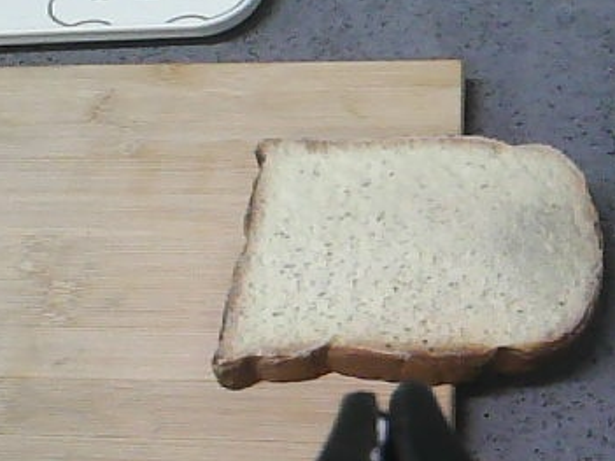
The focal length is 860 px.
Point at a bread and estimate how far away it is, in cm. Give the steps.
Position in the image: (433, 260)
Endpoints: (236, 265), (601, 257)
Apparent size = sqrt((601 - 236)**2 + (265 - 257)**2) = 365 px
True size ~ 13.6 cm
Distance = focal length * true size / apparent size = 860 * 13.6 / 365 = 32.0 cm
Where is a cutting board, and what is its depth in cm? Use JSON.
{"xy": [28, 256], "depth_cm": 36.1}
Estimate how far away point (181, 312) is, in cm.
33.7
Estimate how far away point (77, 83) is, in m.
0.426
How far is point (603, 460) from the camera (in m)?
0.299
